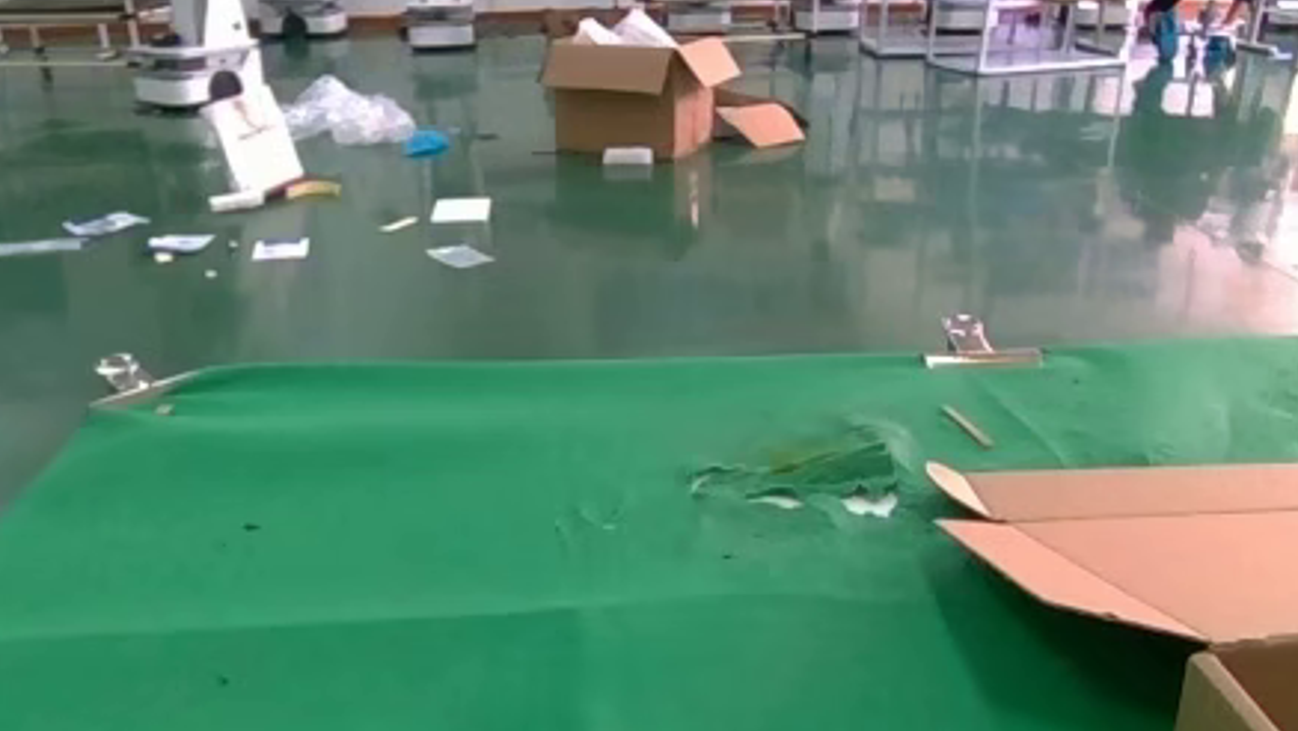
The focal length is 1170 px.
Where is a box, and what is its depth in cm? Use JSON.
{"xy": [619, 93], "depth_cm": 387.7}
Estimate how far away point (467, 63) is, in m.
5.295
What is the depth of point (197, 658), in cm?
51.4
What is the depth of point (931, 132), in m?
4.290
